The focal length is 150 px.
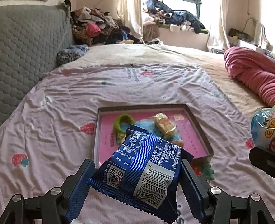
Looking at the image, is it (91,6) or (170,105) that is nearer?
(170,105)

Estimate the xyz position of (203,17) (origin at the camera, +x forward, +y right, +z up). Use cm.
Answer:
(263.1, 151.8, 223.4)

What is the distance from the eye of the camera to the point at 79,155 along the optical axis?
357mm

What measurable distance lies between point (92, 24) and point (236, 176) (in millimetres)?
1885

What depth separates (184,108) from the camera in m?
0.509

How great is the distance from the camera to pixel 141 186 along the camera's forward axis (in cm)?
9.0

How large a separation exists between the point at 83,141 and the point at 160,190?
0.353m

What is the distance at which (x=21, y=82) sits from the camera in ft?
2.026

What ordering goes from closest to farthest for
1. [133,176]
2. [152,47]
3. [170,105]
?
1. [133,176]
2. [170,105]
3. [152,47]

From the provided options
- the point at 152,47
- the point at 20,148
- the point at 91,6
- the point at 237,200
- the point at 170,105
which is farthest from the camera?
the point at 91,6

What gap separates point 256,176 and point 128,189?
0.402m

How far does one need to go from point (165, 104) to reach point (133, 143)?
397 millimetres

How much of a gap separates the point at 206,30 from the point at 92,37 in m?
2.342

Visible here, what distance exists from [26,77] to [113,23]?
152.4cm

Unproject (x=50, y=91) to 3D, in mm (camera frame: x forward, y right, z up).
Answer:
(604, -414, 102)

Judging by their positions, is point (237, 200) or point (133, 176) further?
point (133, 176)

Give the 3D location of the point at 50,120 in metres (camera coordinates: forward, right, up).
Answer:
(0.457, -0.310, -0.024)

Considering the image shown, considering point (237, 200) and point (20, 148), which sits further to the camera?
point (20, 148)

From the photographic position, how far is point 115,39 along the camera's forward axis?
1691 mm

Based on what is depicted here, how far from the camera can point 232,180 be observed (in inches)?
11.11

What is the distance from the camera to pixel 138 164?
10.1 cm

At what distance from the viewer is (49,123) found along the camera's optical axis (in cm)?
44.5

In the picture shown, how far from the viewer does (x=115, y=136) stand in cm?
41.2
